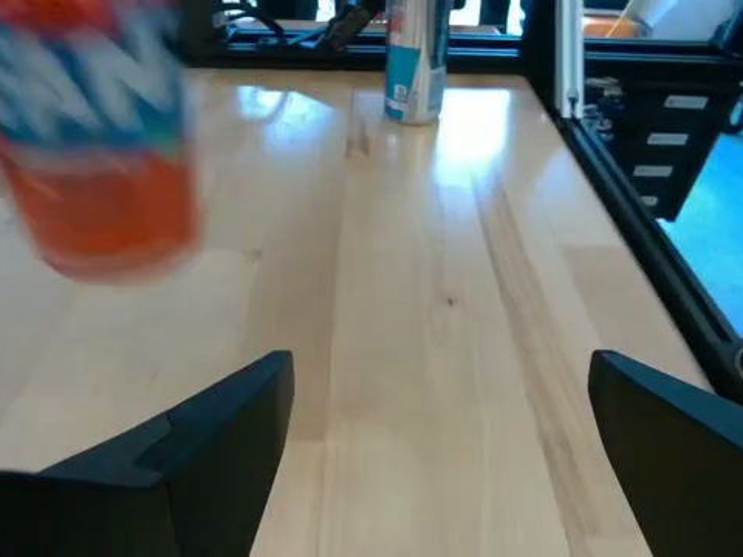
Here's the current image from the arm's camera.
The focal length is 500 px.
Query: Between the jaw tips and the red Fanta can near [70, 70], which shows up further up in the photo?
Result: In the photo, the red Fanta can near [70, 70] appears further up.
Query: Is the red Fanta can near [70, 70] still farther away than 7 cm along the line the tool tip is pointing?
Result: Nope
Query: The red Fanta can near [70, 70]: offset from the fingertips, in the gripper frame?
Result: It's 9.1 cm left, 6.3 cm up and 3.9 cm forward in the gripper's frame.
